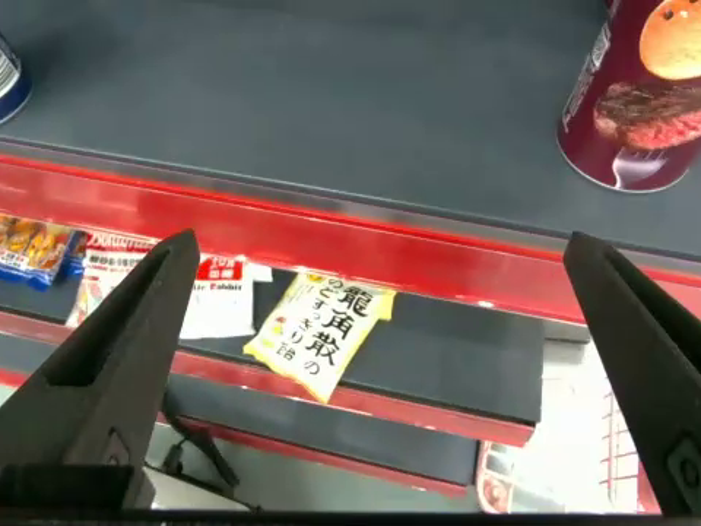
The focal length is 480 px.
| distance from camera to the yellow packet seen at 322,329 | 62 centimeters |
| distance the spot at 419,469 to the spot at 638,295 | 93 centimeters |
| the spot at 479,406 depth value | 59 centimeters |
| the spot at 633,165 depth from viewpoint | 22 centimeters |
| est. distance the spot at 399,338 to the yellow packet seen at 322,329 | 10 centimeters |
